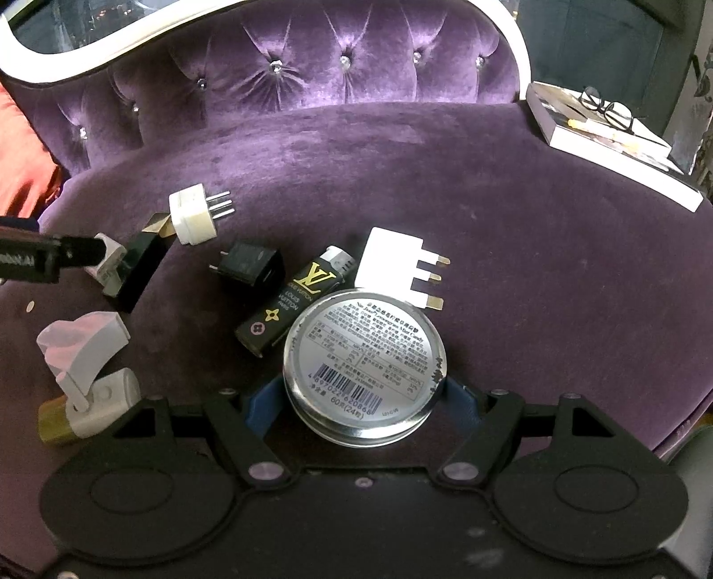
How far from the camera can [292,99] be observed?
365mm

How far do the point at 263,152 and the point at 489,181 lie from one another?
8.33 inches

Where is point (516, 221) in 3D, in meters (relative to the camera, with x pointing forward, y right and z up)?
(0.235, 0.116, 0.058)

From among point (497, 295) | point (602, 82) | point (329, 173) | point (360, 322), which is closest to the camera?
point (360, 322)

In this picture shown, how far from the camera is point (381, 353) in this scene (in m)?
0.12

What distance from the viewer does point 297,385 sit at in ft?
0.38

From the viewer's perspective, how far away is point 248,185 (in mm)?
255

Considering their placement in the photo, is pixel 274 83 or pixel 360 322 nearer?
pixel 360 322

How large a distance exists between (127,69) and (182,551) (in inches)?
19.28

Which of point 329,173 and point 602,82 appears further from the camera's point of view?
point 602,82

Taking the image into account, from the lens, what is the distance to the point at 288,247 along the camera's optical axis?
0.21 meters

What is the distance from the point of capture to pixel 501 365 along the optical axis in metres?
0.17

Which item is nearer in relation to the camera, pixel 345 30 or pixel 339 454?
pixel 339 454

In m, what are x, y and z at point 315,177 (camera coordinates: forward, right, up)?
(0.260, -0.042, 0.097)

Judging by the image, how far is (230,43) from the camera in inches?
11.36

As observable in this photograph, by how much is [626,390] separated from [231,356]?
241 mm

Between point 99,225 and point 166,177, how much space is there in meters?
0.08

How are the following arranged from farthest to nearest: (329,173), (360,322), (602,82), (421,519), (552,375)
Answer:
(602,82) > (329,173) > (552,375) > (360,322) > (421,519)

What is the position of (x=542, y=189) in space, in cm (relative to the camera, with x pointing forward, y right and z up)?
(26.4, 16.1, 9.7)

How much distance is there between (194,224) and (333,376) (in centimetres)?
15.2

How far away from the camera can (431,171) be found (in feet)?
0.89

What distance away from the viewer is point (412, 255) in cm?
16.8

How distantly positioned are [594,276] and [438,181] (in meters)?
0.15
